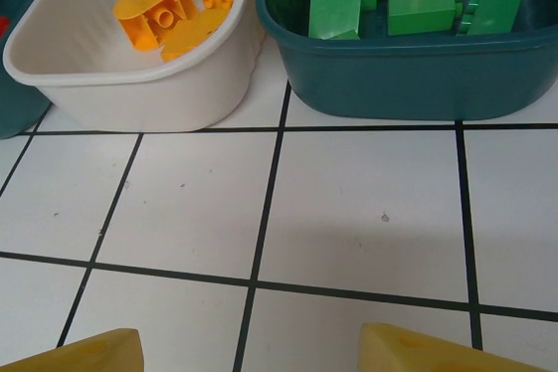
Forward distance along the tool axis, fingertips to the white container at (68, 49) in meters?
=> Around 0.249 m to go.
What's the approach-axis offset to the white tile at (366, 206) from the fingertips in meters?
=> The white tile at (366, 206): 0.115 m.
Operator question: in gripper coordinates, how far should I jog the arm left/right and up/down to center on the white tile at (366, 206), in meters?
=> The alignment correction needed for the white tile at (366, 206) in the tool frame is 0.064 m right and 0.020 m down.
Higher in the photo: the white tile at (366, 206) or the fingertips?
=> The white tile at (366, 206) is higher in the photo.
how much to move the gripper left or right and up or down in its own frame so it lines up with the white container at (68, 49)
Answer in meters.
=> Move the gripper 0.133 m left and 0.045 m up.
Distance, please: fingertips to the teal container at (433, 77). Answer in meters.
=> That's about 0.156 m.
